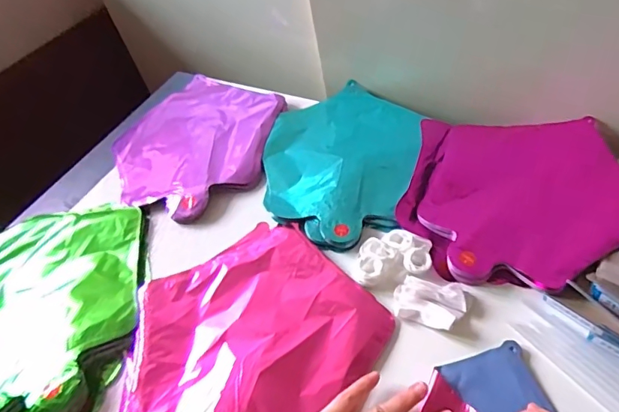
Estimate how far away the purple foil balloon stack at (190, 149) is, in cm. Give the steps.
Opposite edges: (222, 82), (174, 221)
Physical size ≈ 19.2 cm
Apparent size = √((222 − 174)² + (221 − 82)²) = 147 px
Focal length ≈ 480 px
Depth = focal length × physical size ÷ apparent size = 480 × 19.2 ÷ 147 = 62.7 cm
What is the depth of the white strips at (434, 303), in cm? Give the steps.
Opposite edges: (392, 297), (466, 310)
Physical size ≈ 6.9 cm
Apparent size = √((466 − 392)² + (310 − 297)²) = 75 px
Depth = focal length × physical size ÷ apparent size = 480 × 6.9 ÷ 75 = 44.2 cm
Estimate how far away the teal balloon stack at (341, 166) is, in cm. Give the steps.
Opposite edges: (349, 81), (348, 249)
Physical size ≈ 20.4 cm
Apparent size = √((349 − 348)² + (249 − 81)²) = 168 px
Depth = focal length × physical size ÷ apparent size = 480 × 20.4 ÷ 168 = 58.3 cm
